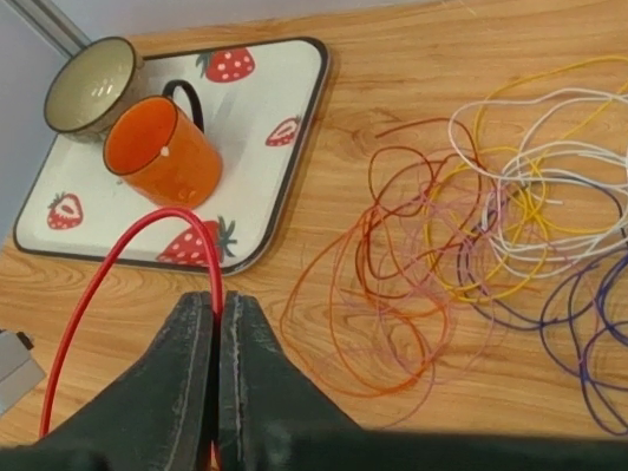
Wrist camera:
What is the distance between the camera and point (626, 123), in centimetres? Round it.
~59cm
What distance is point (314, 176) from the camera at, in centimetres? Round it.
~70cm
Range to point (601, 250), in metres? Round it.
~0.55m
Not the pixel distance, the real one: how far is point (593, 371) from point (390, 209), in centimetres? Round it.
~21cm
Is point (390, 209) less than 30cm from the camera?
No
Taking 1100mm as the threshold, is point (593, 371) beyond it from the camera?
No
